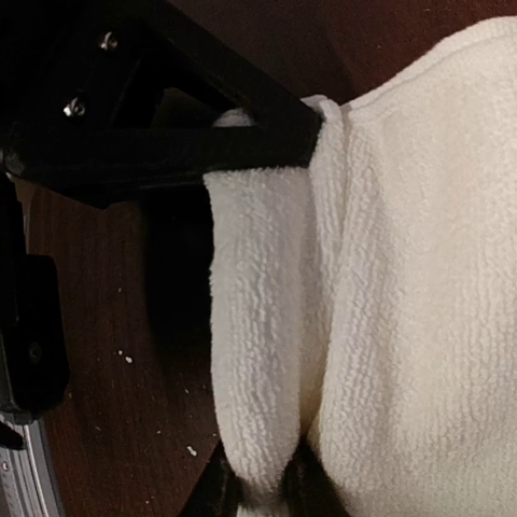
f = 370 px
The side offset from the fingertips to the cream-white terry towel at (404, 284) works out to 3.5 centimetres right.
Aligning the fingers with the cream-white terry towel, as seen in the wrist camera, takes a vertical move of 4.6 centimetres up.
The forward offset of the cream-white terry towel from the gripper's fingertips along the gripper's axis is 1.4 centimetres.
